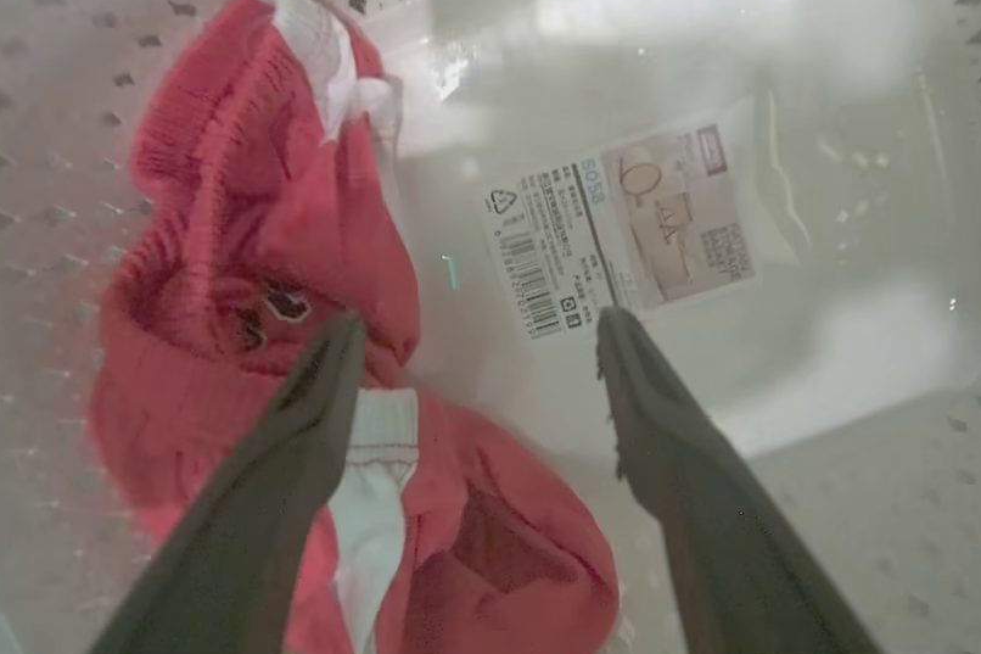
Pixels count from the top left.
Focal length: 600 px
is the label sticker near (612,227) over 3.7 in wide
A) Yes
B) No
B) No

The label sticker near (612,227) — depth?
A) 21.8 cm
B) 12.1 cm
A) 21.8 cm

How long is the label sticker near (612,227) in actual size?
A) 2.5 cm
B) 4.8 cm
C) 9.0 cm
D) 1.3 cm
C) 9.0 cm

